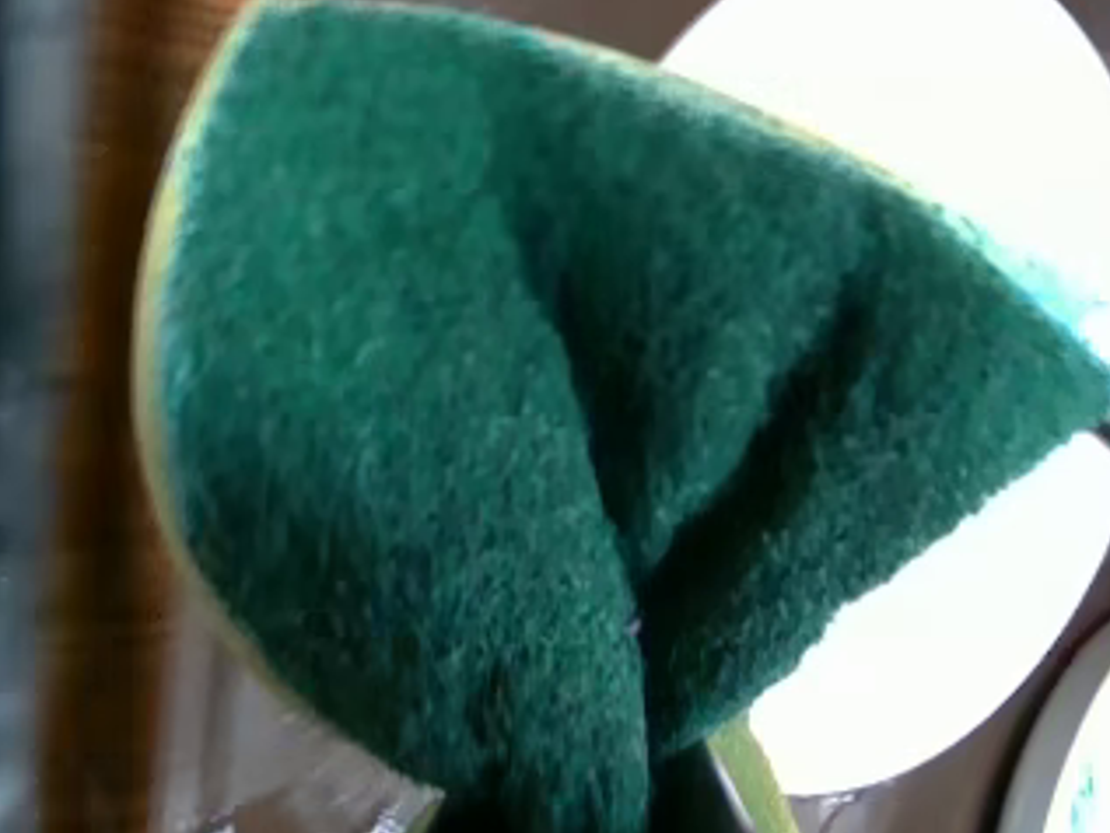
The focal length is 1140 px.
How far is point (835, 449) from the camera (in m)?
0.08
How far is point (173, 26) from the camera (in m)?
0.18
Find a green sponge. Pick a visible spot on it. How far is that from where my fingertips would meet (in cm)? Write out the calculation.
Where the fingertips would meet: at (584, 776), depth: about 9.5 cm
Green sponge: at (600, 372), depth: about 8.1 cm
Forward = object depth - fingertip depth = 8.1 - 9.5 = -1.4 cm
Right of the fingertips: about 0.1 cm
Down from the fingertips: about -3.4 cm
Total distance = sqrt(forward^2 + right^2 + down^2) = sqrt((-1.4)^2 + 0.1^2 + (-3.4)^2) = 3.7 cm
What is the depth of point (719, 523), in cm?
8.2
